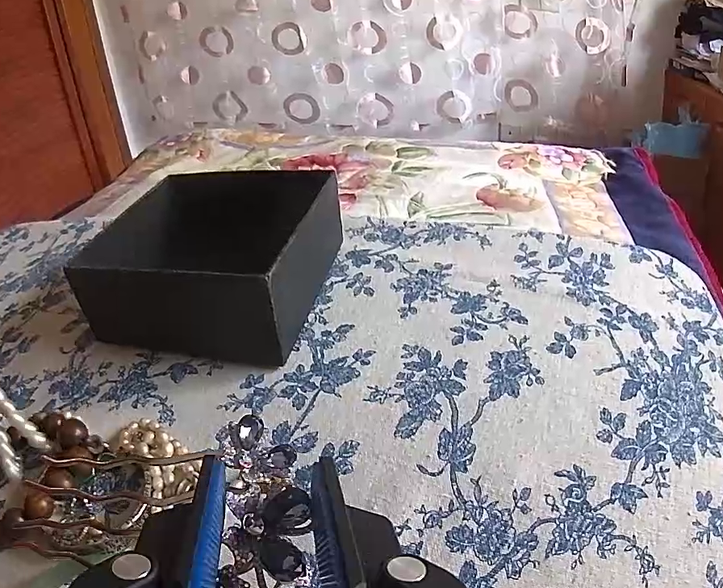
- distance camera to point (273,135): 145.7 cm
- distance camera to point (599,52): 169.5 cm
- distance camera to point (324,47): 191.1 cm
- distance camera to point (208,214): 34.5 cm
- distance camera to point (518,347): 25.8 cm
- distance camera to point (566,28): 168.2 cm
